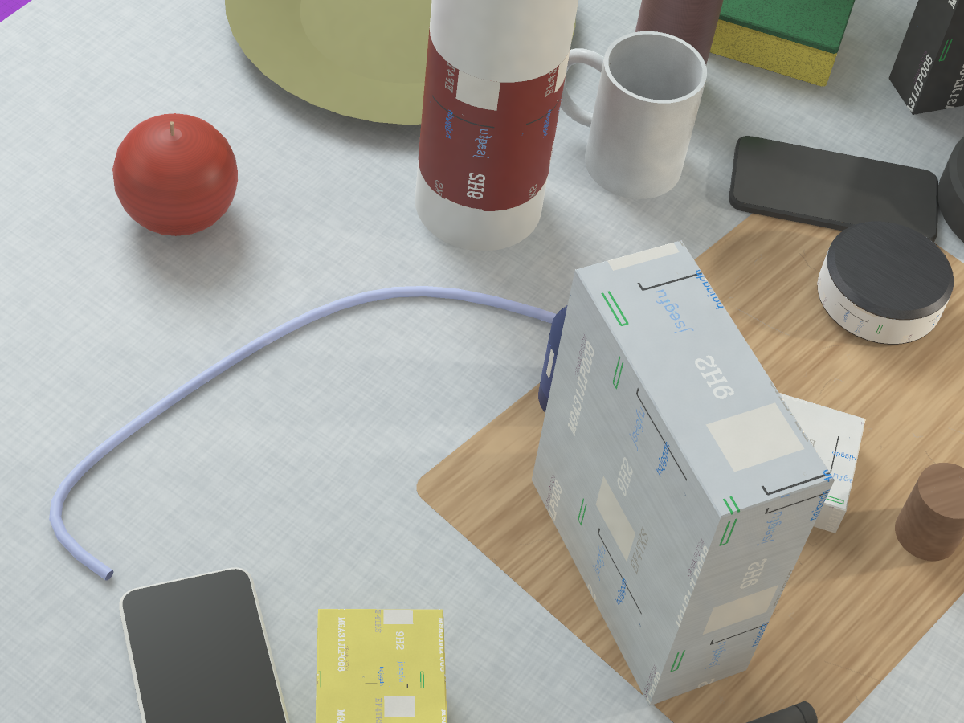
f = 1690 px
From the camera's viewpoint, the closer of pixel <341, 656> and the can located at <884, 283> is pixel <341, 656>.
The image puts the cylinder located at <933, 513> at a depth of 99 cm.
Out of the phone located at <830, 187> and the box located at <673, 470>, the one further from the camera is the phone.
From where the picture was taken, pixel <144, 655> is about 93 cm away.
